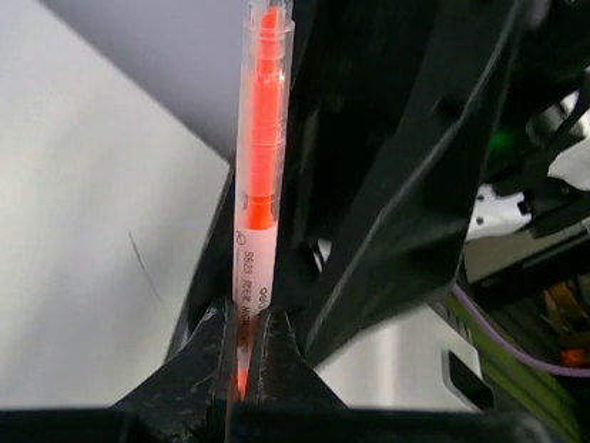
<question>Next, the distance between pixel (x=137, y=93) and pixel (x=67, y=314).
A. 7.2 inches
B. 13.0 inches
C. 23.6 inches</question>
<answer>B</answer>
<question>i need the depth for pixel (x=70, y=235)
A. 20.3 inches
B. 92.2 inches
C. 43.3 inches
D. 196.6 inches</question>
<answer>A</answer>
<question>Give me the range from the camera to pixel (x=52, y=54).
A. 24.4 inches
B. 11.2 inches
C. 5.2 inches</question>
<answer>A</answer>
